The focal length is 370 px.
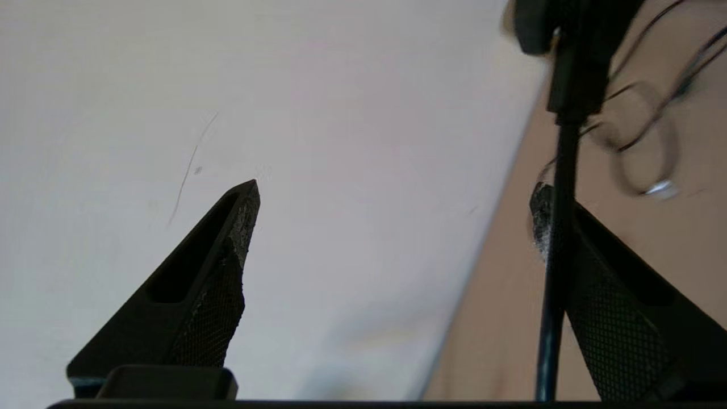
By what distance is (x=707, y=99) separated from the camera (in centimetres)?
31.2

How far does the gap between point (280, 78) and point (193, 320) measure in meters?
0.412

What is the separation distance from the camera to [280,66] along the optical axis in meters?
0.439

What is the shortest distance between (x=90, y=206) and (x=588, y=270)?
45.6 cm

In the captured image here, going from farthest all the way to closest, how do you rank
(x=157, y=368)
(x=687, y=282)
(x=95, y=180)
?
(x=95, y=180) > (x=687, y=282) > (x=157, y=368)

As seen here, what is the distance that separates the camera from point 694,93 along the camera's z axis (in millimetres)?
324

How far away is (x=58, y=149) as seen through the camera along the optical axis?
39.5cm

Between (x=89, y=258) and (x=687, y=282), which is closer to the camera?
(x=687, y=282)

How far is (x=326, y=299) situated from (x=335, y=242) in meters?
0.068

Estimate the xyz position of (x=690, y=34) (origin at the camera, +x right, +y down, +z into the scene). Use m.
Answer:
(0.313, -0.167, 0.351)

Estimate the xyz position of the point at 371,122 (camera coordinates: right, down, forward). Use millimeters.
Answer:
(10, -109, 471)

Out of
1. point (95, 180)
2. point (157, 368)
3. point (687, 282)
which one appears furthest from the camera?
point (95, 180)

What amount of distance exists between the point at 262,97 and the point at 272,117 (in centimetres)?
2.6

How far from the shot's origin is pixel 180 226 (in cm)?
40.5

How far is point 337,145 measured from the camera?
451 mm

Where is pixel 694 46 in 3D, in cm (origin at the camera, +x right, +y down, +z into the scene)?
(31.0, -15.2, 34.4)

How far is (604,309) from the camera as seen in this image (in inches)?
3.21

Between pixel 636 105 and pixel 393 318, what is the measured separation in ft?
1.164

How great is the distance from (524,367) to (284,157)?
0.345 metres

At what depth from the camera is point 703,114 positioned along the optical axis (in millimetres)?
310

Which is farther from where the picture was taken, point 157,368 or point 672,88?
point 672,88

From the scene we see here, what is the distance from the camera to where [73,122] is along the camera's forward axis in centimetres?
39.5

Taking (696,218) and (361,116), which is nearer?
(696,218)
